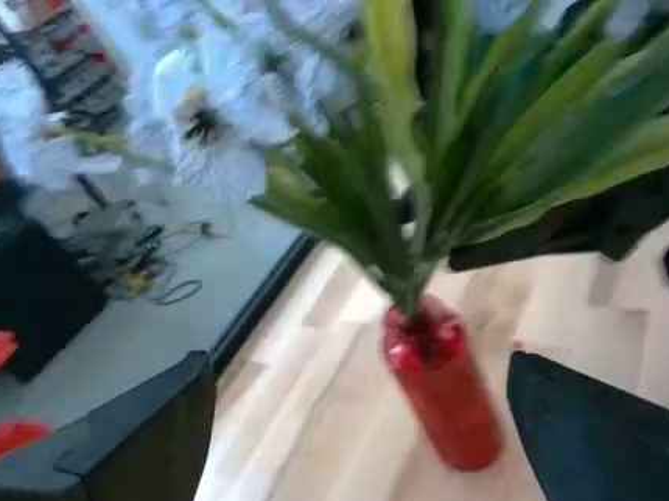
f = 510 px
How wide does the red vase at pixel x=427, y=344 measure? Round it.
4 cm
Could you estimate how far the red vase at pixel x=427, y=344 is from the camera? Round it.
28 cm
